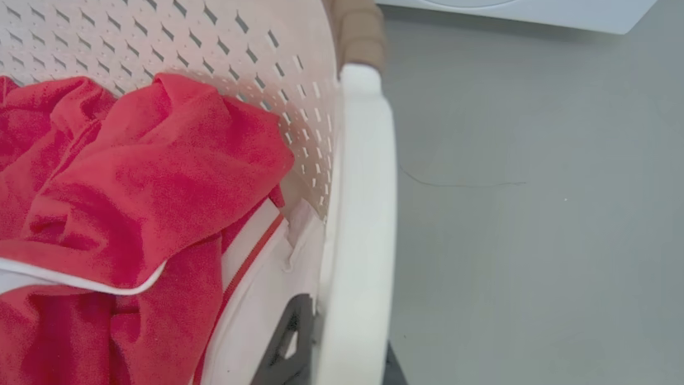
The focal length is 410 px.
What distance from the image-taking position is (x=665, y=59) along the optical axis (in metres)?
0.238

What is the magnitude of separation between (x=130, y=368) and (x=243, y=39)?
126 mm

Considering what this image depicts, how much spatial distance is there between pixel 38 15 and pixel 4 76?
55 mm

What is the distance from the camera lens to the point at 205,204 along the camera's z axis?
14.4 cm

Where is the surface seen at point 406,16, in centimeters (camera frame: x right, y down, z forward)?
(3.7, -10.3, 25.2)

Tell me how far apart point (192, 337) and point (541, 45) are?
0.240m

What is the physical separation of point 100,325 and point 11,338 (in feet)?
0.091

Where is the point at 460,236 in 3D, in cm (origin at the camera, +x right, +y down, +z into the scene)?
(6.4, 2.4, 22.2)

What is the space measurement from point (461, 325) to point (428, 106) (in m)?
0.123

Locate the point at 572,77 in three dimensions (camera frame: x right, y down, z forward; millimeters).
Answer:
(129, -64, 239)

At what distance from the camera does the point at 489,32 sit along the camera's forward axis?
24.8 cm

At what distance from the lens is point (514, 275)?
217 millimetres

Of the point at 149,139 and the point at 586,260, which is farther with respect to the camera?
the point at 586,260

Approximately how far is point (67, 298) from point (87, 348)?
0.065 ft

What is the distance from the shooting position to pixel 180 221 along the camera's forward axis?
0.461 feet

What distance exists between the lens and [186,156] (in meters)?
0.143

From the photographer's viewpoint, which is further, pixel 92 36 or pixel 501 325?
pixel 501 325

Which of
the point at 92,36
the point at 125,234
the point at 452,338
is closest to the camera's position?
the point at 125,234

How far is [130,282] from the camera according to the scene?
13.4 cm

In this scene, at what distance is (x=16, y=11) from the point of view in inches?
6.43

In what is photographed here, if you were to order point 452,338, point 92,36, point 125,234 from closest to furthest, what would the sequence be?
point 125,234, point 92,36, point 452,338

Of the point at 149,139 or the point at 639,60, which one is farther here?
the point at 639,60

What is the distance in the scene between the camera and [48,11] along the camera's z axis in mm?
162
